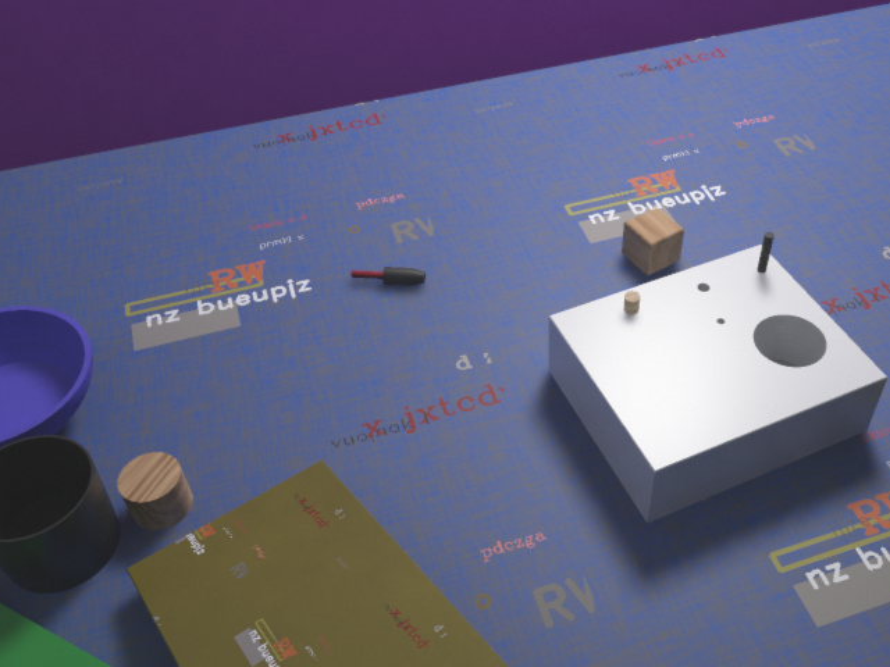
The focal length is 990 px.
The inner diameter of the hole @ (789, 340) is 0.034 meters.
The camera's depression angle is 46 degrees.
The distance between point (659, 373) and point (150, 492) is 0.225 meters.
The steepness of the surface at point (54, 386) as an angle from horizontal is 0 degrees.
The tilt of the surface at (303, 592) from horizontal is 13 degrees.
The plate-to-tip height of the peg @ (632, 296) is 0.009 meters.
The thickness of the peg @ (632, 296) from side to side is 0.008 meters.
